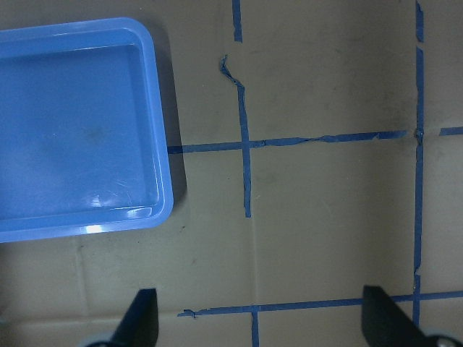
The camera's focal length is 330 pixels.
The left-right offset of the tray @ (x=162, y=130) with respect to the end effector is 102 mm to the left.
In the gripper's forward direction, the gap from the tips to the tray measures 273 mm.
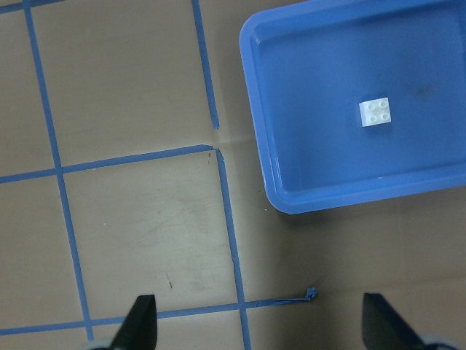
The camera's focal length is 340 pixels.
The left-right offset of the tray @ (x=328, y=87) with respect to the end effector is 116 mm to the right.
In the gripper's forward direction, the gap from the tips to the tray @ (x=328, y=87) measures 321 mm.
